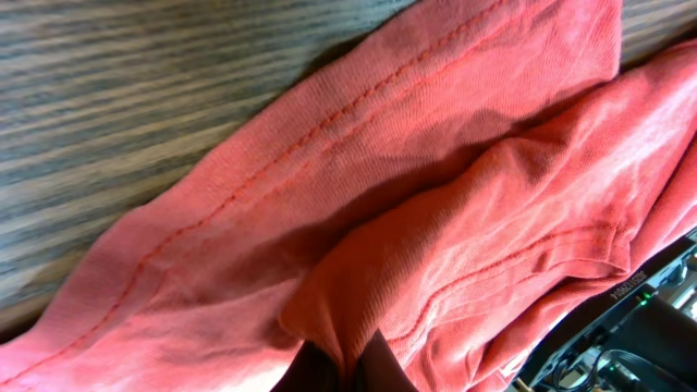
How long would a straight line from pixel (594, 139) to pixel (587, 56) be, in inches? The distance is about 1.2 inches.
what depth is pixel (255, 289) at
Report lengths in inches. The camera is 3.4 inches from pixel (255, 289).
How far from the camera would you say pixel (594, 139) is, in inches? Somewhere near 4.7 inches.
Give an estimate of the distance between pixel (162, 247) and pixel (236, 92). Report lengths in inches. Estimated: 1.3 inches.
